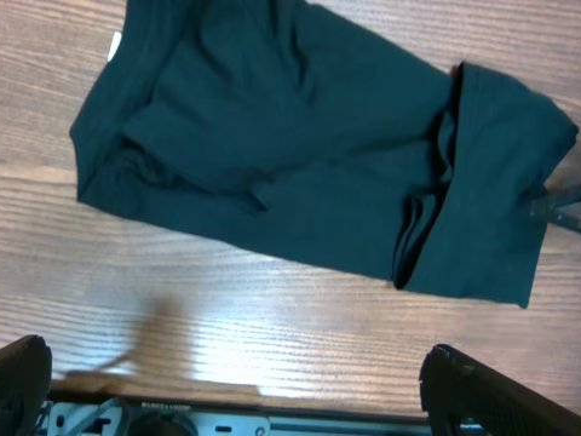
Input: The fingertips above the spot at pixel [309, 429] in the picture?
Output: Yes
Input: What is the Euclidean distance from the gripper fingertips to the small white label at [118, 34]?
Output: Approx. 33.6 cm
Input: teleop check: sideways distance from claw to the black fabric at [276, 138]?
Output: Right: 3.6 cm
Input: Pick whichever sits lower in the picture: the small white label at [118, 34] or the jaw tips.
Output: The jaw tips
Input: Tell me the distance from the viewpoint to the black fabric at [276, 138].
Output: Approx. 37.1 cm
